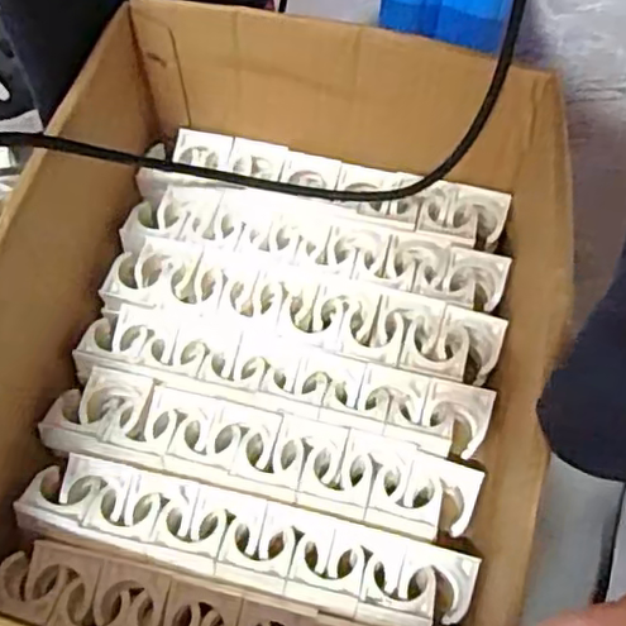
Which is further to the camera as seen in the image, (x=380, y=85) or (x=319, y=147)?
(x=319, y=147)

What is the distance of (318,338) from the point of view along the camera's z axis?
399mm

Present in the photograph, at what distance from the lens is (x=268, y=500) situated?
13.99 inches

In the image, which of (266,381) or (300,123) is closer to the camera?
(266,381)

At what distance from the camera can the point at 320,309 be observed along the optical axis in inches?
15.95

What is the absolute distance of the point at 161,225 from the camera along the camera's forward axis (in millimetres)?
428

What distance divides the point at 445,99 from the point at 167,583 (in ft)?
0.88

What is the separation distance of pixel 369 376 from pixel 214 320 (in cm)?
8.6

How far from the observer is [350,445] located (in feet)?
1.22

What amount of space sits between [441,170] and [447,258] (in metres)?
0.05

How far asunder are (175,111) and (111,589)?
0.27m

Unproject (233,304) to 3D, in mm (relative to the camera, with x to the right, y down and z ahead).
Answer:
(-42, -4, 405)

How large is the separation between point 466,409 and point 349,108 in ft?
0.56

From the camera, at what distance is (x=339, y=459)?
0.37 metres

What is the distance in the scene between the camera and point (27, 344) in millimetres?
354

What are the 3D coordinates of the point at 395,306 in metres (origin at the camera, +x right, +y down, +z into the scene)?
(0.042, -0.003, 0.406)

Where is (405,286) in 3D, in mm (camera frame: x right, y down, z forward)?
(48, -13, 414)

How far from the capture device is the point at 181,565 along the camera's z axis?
13.24 inches

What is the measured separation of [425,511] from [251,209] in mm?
191

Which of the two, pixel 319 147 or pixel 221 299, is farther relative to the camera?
pixel 319 147

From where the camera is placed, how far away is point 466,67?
37.7cm
